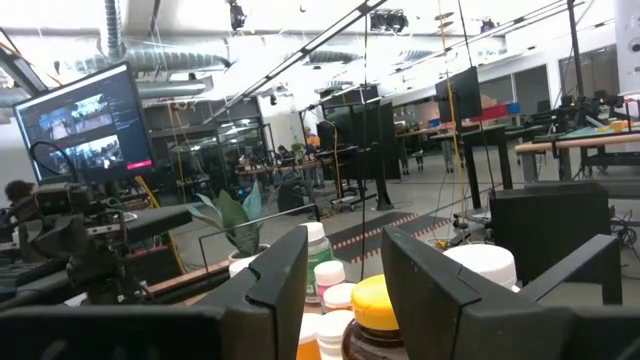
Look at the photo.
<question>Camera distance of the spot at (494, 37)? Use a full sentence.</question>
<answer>Along the camera's viewing axis, the spot at (494, 37) is 484.0 cm out.</answer>
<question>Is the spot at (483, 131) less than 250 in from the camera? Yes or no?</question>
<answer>Yes</answer>
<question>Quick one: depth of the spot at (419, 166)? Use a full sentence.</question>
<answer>The depth of the spot at (419, 166) is 544.1 cm.</answer>
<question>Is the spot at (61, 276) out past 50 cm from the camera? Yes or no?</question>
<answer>Yes</answer>
